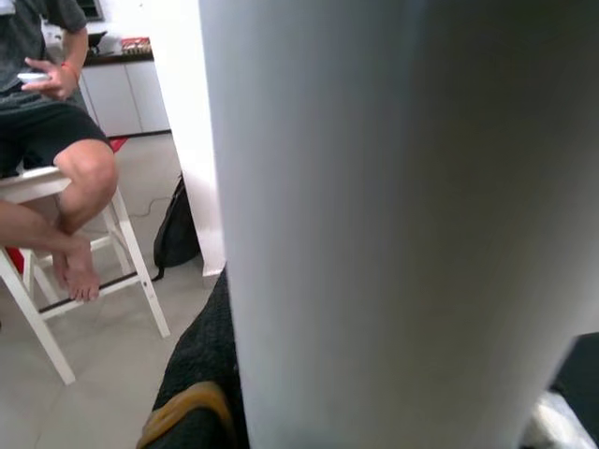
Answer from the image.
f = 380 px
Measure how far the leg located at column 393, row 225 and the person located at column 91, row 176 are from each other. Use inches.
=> 42.6 inches
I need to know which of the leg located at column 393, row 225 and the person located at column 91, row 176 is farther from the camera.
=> The person
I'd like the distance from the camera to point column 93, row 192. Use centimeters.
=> 99.0 centimeters
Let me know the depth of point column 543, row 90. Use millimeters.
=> 41 millimeters
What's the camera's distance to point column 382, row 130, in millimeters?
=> 43 millimeters
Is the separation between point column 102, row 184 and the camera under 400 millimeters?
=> No
